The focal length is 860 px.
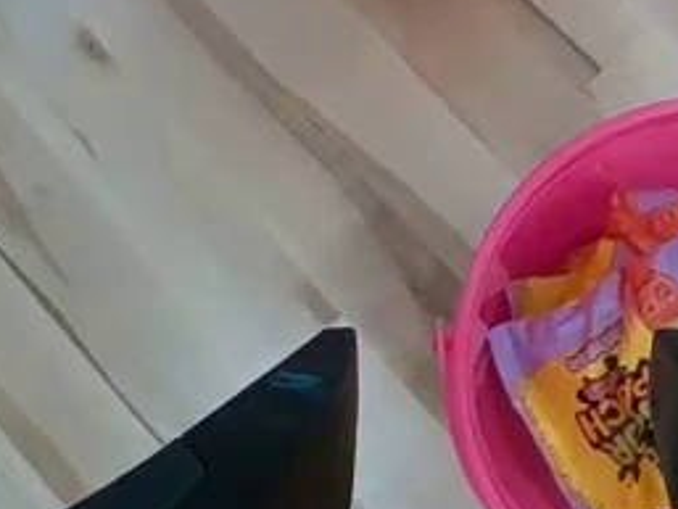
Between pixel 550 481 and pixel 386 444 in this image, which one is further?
pixel 386 444

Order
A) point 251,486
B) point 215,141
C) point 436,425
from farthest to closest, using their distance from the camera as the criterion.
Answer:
point 215,141 > point 436,425 > point 251,486

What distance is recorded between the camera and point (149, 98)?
0.366 meters

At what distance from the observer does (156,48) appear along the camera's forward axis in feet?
1.206

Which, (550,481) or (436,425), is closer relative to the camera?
(550,481)

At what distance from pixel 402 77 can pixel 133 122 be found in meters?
0.113

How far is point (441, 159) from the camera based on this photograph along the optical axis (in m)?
0.345

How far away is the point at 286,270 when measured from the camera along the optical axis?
35.1 cm

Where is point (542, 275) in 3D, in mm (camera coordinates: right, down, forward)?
(72, 7, 299)

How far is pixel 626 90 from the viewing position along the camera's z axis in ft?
1.104

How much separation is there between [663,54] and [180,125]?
20.0 centimetres

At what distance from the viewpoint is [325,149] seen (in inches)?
13.90

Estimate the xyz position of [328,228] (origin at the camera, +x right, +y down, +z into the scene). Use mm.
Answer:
(-3, -11, 350)

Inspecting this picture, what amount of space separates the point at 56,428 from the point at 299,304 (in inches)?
4.26

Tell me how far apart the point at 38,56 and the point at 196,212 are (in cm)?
9.6

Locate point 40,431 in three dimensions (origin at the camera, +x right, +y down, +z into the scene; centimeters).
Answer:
(-11.7, 7.0, 36.0)

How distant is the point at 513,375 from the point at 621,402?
3.7 cm

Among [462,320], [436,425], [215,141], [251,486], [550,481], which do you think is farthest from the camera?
[215,141]

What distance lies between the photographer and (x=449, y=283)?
0.340 meters

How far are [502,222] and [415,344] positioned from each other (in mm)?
123

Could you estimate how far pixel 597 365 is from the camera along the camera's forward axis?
0.256 meters

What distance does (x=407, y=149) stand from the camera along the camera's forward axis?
1.142 feet

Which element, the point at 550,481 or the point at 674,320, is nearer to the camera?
the point at 674,320
